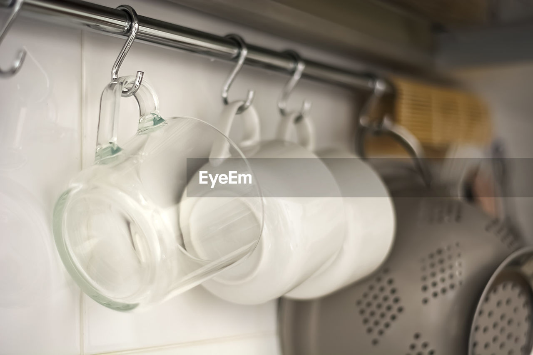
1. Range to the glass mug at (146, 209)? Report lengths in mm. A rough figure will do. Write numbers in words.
Four hundred eight millimetres.
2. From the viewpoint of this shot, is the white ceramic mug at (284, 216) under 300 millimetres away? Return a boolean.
False
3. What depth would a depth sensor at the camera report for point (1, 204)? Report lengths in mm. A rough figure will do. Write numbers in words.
Four hundred thirty-eight millimetres.
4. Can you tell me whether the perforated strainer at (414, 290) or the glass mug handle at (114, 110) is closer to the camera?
The glass mug handle.
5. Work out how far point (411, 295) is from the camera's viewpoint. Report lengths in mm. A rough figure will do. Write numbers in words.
Five hundred thirty-four millimetres.
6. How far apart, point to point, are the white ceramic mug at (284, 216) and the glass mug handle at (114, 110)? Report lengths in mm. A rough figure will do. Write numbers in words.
One hundred twelve millimetres.
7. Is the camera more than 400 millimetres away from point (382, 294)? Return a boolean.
True
